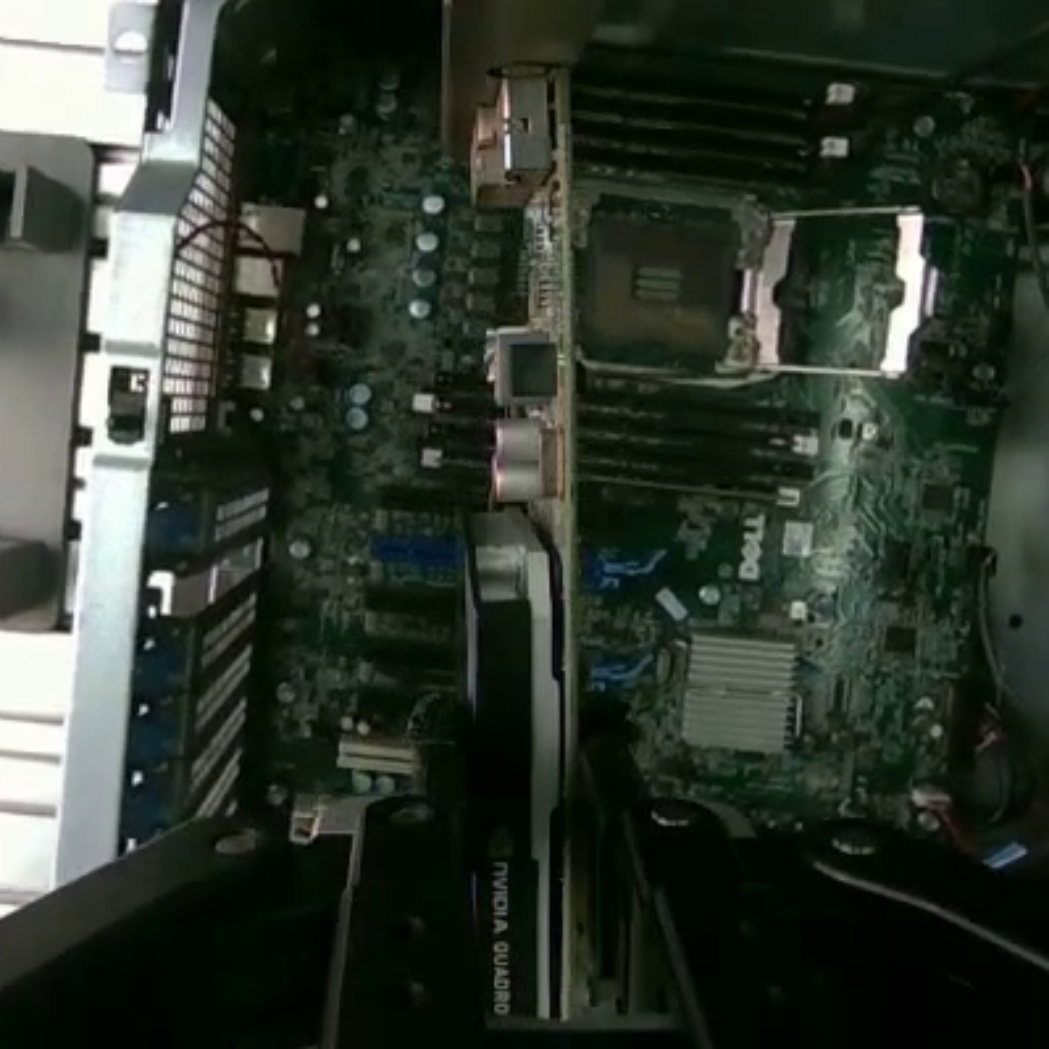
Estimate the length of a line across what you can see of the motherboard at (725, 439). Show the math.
Actual span: about 29.8 cm
Endpoints: (252, 433), (991, 443)
Span in pixels = sqrt((991 - 252)^2 + (443 - 433)^2) = 739 px
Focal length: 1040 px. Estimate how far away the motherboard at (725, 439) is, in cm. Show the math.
Distance from the camera = focal length * actual span / span in pixels = 1040 * 29.8 / 739 = 41.9 cm
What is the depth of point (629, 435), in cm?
41.4
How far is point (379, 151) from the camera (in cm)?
41.4
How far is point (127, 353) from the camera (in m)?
0.266
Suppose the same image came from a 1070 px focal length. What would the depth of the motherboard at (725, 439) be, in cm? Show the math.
Distance from the camera = focal length * actual span / span in pixels = 1070 * 29.8 / 739 = 43.1 cm
